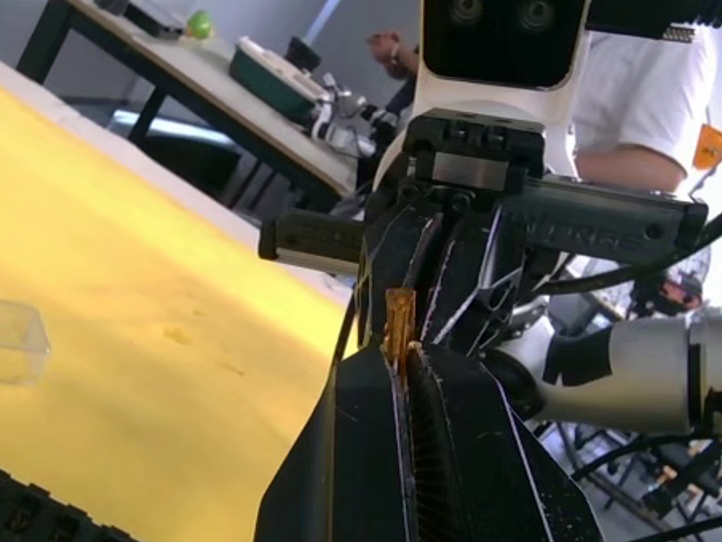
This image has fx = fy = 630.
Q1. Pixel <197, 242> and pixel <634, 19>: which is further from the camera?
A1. pixel <197, 242>

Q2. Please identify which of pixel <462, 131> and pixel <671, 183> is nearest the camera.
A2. pixel <462, 131>

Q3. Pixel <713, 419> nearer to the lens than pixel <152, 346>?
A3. Yep.

